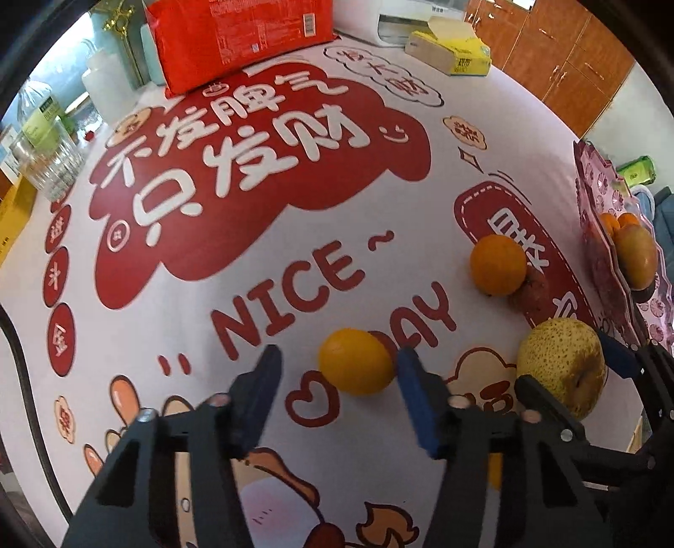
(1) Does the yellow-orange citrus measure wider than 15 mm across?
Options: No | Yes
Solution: Yes
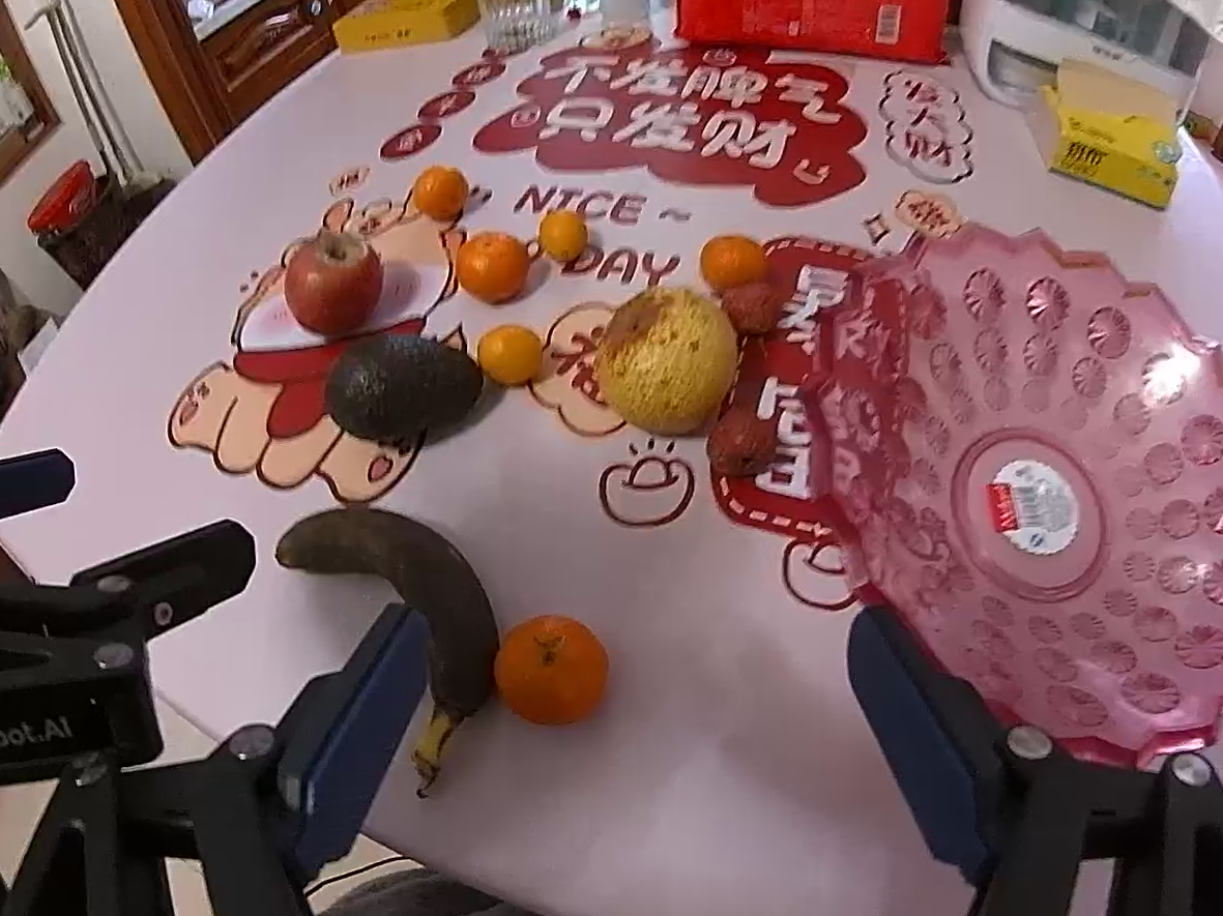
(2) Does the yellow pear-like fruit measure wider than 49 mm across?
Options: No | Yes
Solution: Yes
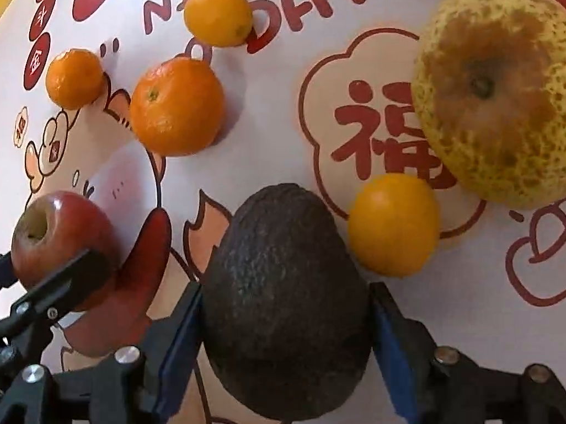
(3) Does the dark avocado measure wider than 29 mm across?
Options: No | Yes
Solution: Yes
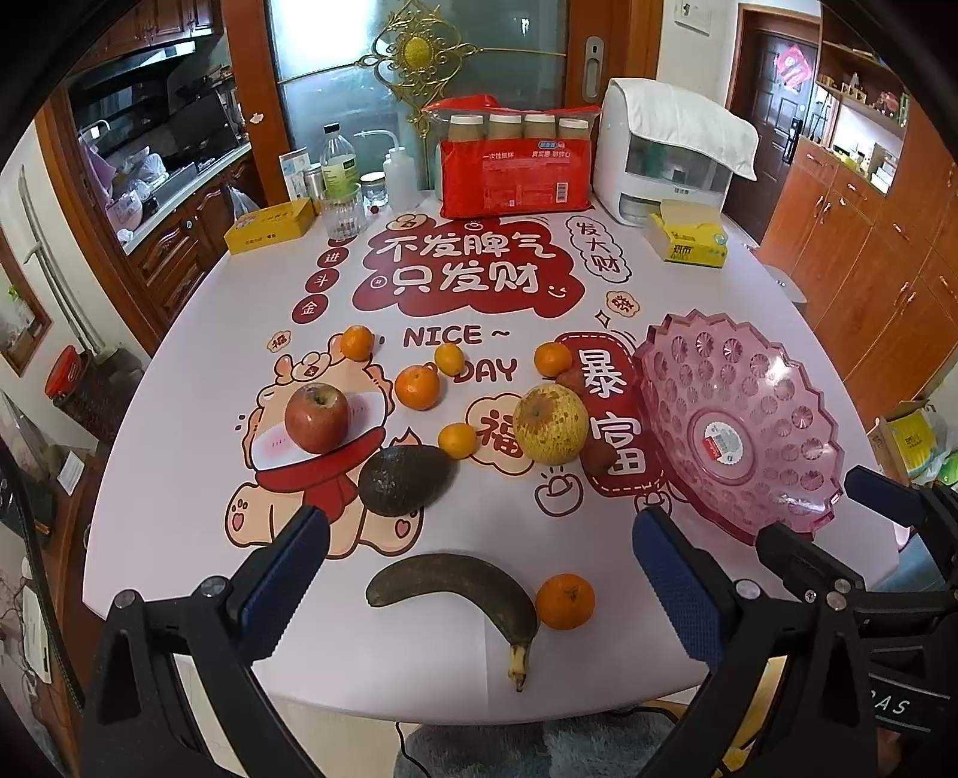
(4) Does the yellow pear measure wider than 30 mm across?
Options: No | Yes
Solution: Yes
